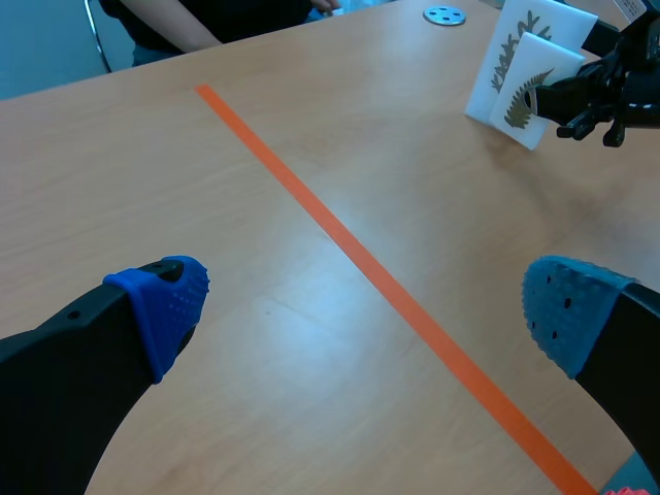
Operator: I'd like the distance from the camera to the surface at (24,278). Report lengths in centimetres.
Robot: It's about 34.1 centimetres away.
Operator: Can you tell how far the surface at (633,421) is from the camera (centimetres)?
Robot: Approximately 7.9 centimetres.
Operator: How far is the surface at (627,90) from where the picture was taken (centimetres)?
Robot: Somewhere near 34.2 centimetres.
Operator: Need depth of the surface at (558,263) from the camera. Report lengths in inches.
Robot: Roughly 3.5 inches.
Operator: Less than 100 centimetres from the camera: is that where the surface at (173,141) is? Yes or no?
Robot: Yes.
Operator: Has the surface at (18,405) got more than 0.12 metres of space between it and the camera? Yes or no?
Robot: No.
